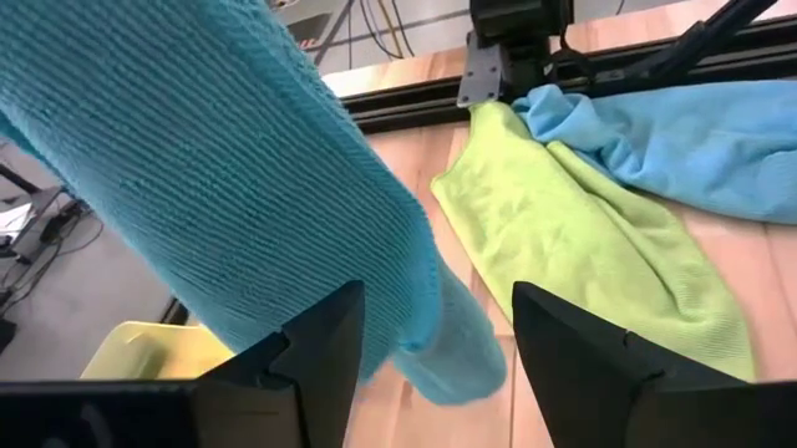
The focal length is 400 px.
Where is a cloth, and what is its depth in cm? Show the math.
Pixel: (557, 230)
Endpoints: (447, 172), (752, 369)
Size in pixels = √((752 - 447)² + (369 - 172)²) = 363 px
Physical size ≈ 29.8 cm
Depth = focal length · physical size / size in pixels = 400 · 29.8 / 363 = 32.8 cm
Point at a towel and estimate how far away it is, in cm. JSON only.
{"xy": [693, 142], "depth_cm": 35.2}
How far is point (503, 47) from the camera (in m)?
0.443
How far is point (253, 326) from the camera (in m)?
0.118
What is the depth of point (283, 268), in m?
0.112
